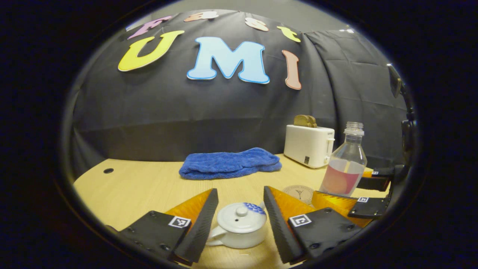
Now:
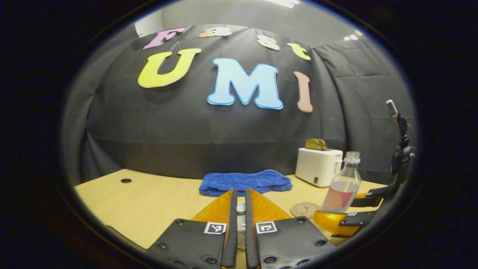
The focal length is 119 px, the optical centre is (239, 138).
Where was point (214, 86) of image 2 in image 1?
[195, 61]
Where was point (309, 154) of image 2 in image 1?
[298, 131]
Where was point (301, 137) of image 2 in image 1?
[289, 114]
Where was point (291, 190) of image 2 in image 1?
[280, 170]
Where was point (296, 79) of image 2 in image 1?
[284, 57]
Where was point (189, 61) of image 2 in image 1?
[171, 41]
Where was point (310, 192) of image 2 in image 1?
[301, 174]
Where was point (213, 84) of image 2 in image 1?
[194, 60]
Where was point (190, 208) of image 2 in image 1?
[169, 194]
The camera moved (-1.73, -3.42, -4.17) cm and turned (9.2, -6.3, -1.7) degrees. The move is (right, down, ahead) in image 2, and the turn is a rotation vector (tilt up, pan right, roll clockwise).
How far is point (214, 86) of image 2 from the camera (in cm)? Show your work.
In image 1: (195, 61)
Lens distortion: too large to triangulate
Depth by eye ≈ 52.8 cm
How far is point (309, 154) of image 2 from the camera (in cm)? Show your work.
In image 1: (298, 131)
Lens distortion: too large to triangulate
Depth by eye ≈ 47.9 cm
